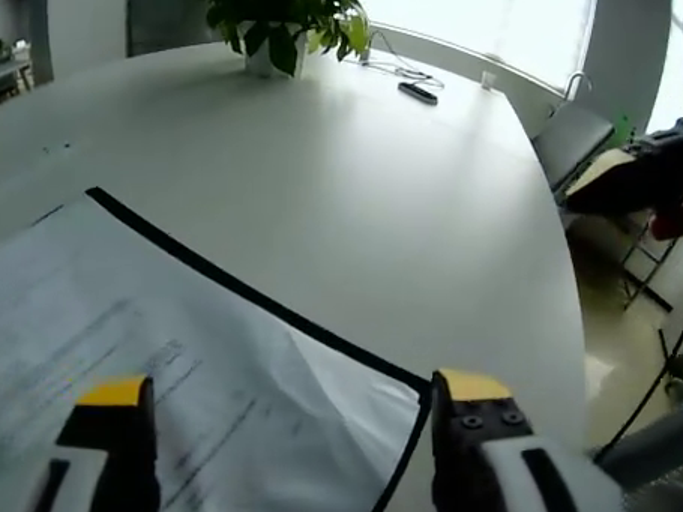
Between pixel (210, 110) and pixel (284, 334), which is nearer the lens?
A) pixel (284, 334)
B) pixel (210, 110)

A)

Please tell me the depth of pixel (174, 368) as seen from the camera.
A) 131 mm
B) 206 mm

A)

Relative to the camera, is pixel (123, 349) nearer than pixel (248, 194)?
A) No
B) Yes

B)

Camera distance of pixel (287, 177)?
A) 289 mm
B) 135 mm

A)

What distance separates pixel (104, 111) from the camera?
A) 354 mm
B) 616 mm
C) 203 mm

A)

